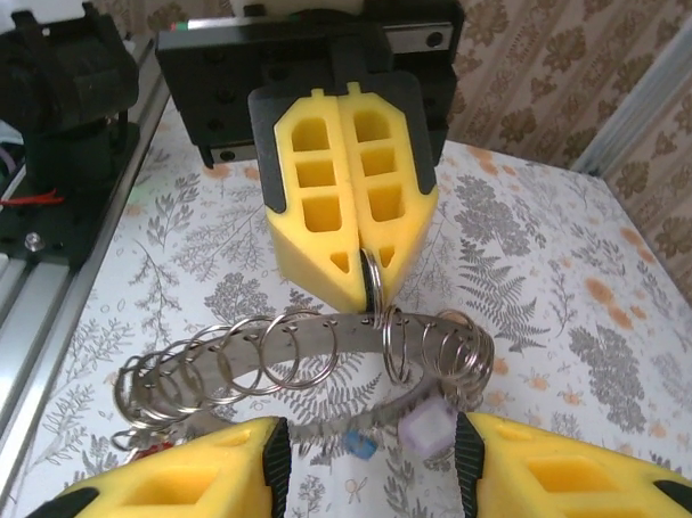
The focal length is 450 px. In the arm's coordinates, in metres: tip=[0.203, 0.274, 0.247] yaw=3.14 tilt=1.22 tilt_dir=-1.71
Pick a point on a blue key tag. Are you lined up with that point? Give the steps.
Blue key tag: at (363, 442)
Where the gripper would land, going straight down: below the picture
Offset right in the picture ~ 0.076 m
Offset up in the picture ~ 0.096 m
Picture right, in the arm's axes = (cos(yaw), sin(yaw)) = (cos(3.14), sin(3.14)) = (-1.000, 0.002)
Picture up, in the arm's axes = (-sin(yaw), cos(yaw)) = (-0.002, -1.000)
Move = offset right * picture right + offset up * picture up = 0.076 * (-1.000, 0.002) + 0.096 * (-0.002, -1.000) = (-0.076, -0.096) m
New position = tip + move = (0.203, 0.274) + (-0.076, -0.096) = (0.127, 0.178) m
Distance to move = sqrt((-0.076)**2 + (-0.096)**2) = 0.122 m
Lined up (within 0.02 m)? 0.122 >= 0.02, so no
